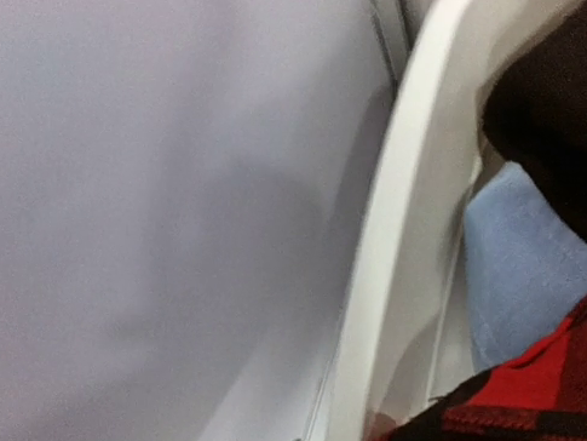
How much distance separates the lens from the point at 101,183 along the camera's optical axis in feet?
0.22

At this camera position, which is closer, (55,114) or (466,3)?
(55,114)

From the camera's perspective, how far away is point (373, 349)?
7.2 centimetres

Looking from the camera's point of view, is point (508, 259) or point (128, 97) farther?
point (508, 259)

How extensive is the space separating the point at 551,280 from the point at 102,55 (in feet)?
0.43

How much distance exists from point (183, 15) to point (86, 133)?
0.099ft

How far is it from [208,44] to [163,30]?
0.042 feet

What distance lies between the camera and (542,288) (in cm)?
10.8

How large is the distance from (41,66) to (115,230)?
0.110 feet

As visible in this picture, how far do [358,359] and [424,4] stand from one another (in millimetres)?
158

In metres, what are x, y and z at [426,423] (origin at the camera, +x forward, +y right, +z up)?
(0.075, 0.027, -0.043)

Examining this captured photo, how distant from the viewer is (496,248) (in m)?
0.12

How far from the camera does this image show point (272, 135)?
0.363ft

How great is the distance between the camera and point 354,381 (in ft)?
0.24

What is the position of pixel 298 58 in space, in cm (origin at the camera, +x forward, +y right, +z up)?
(11.2, 0.1, 4.7)

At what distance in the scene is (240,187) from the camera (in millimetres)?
104

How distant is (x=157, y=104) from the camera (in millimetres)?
74

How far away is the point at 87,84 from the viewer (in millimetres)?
59

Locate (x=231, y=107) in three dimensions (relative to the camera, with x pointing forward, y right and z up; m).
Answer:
(0.093, -0.015, 0.027)

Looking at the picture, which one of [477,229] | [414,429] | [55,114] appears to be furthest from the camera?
[477,229]

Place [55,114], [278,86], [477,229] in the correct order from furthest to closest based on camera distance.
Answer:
[477,229], [278,86], [55,114]

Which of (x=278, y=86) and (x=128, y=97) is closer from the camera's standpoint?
(x=128, y=97)

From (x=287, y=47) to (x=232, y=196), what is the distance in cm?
4.3
